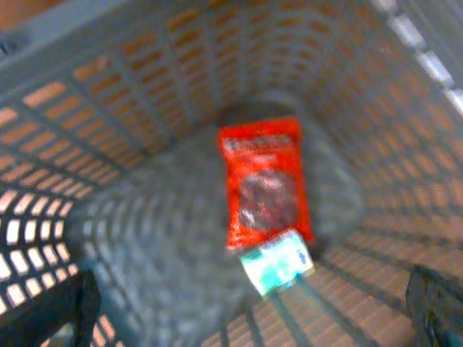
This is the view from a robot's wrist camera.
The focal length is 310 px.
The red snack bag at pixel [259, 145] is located 325 millimetres from the end effector's fingertips.
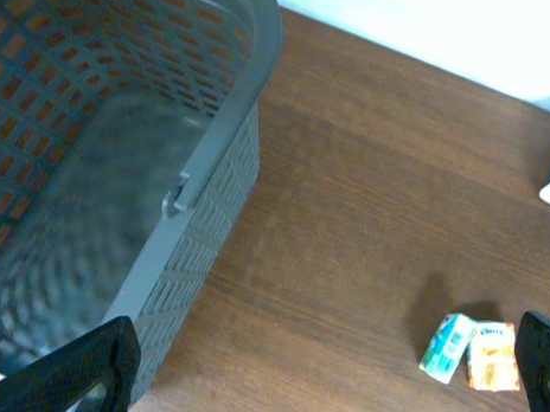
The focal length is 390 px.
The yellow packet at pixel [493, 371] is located 438 millimetres from the end effector's fingertips.
